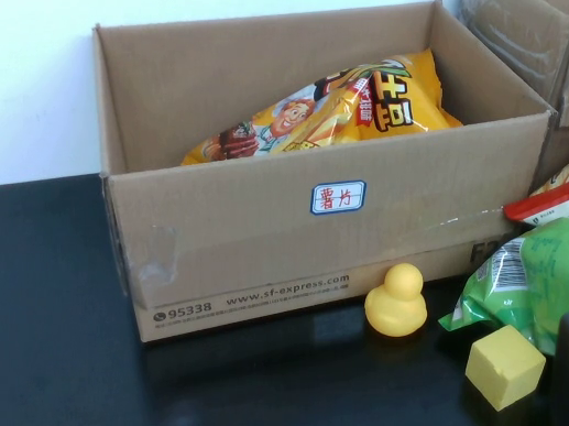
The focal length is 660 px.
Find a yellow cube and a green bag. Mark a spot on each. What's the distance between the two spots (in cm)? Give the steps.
Yellow cube: pixel (504, 364), depth ≈ 45.3 cm
Green bag: pixel (566, 265), depth ≈ 45.0 cm
Difference in the image plane ≈ 7.9 cm
Depth difference = 45.3 - 45.0 = 0.3 cm
Total distance = √(difference in the image plane² + depth difference²) = √(7.9² + 0.3²) = 7.9 cm
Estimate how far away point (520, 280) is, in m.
0.492
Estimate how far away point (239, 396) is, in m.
0.453
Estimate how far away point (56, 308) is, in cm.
50.7
